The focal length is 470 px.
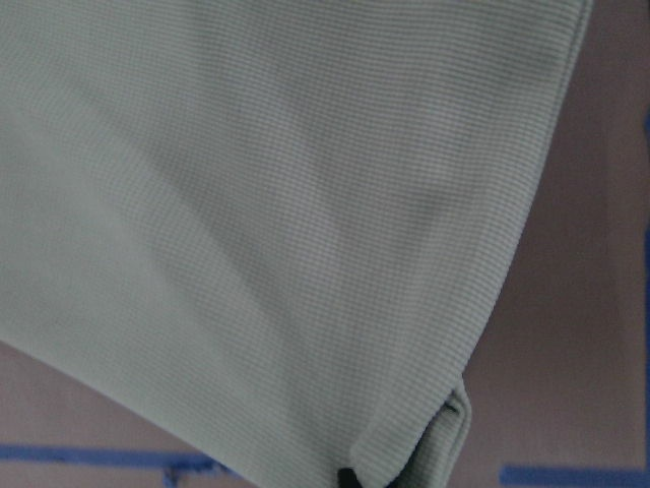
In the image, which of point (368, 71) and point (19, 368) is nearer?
point (368, 71)

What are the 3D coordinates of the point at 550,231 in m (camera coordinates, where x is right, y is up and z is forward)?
(0.084, 0.004, 0.176)

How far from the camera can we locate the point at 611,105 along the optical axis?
0.166 m

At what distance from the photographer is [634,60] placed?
0.534 ft

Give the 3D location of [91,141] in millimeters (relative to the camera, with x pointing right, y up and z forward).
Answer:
(-101, 43, 202)

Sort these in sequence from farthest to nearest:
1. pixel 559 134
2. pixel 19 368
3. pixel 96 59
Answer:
pixel 19 368 → pixel 96 59 → pixel 559 134

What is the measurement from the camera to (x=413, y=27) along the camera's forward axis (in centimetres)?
17.1

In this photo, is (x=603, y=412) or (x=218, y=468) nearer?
(x=603, y=412)

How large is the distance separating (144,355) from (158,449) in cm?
6.2

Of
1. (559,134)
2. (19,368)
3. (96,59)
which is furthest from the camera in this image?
(19,368)

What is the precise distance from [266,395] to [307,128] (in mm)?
103

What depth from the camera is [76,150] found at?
20.4 cm

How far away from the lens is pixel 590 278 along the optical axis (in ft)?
0.576

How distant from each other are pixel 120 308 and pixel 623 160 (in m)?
0.207

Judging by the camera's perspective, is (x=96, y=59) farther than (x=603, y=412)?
Yes

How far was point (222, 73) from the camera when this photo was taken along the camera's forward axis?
188 mm

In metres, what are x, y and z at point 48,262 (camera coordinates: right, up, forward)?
(-0.129, -0.009, 0.217)

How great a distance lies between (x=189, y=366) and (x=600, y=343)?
16.0 cm

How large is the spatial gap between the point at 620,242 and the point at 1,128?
0.877ft

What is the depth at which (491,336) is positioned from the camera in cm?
18.7

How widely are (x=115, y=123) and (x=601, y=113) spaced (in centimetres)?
19.1

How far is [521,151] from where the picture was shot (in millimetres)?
162

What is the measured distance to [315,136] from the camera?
0.182 meters
